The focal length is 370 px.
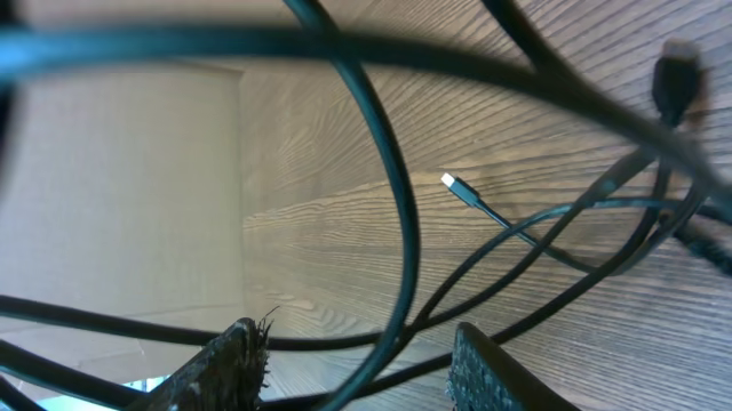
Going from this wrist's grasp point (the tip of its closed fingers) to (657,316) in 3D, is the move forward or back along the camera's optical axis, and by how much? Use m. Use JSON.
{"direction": "forward", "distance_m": 0.099}

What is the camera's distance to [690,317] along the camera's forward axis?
0.597 feet

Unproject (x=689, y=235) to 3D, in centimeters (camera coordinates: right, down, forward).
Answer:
(16.2, 1.6, 18.2)

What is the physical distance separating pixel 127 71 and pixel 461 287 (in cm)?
96.2

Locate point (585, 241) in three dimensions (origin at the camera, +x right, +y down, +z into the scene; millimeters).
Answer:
(136, 23, 225)

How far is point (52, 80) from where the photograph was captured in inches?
32.23

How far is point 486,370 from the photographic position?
0.07 m

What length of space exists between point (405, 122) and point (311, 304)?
0.34 m

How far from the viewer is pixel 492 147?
285mm

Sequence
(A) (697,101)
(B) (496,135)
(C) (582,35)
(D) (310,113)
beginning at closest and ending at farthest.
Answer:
(A) (697,101), (C) (582,35), (B) (496,135), (D) (310,113)

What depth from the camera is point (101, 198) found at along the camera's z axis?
2.790 feet

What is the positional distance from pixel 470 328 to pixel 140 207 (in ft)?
3.22

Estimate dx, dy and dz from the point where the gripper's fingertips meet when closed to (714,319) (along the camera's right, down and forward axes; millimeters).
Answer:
(167, 20, 80)

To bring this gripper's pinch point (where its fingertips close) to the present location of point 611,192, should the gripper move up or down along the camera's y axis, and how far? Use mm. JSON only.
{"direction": "up", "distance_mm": 41}

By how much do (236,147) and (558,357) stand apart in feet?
3.09

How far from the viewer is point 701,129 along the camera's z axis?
17.8cm

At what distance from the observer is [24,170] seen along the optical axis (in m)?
0.78

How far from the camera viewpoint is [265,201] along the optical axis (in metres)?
0.79

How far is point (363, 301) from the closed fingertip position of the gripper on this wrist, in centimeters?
36.5

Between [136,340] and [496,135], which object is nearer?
[496,135]

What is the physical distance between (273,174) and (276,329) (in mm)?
311

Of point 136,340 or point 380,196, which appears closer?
point 380,196

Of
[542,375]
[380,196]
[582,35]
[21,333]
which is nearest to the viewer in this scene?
[582,35]

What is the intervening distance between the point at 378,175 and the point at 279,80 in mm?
402

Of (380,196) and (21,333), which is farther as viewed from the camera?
(21,333)

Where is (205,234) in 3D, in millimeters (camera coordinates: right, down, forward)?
(-407, 80, 956)

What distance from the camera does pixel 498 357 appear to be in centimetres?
7.2
